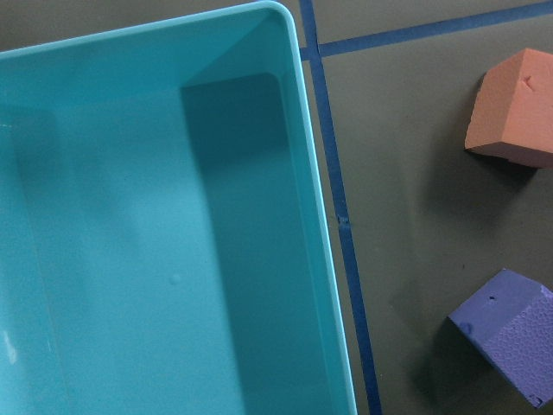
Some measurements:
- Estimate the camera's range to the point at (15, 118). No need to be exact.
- 0.31 metres
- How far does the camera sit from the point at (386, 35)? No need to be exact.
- 0.31 metres
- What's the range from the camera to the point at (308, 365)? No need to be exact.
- 0.33 metres
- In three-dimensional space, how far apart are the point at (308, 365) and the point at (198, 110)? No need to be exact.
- 0.22 metres
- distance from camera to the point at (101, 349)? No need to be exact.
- 0.33 metres
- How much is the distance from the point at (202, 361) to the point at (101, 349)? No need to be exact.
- 0.08 metres
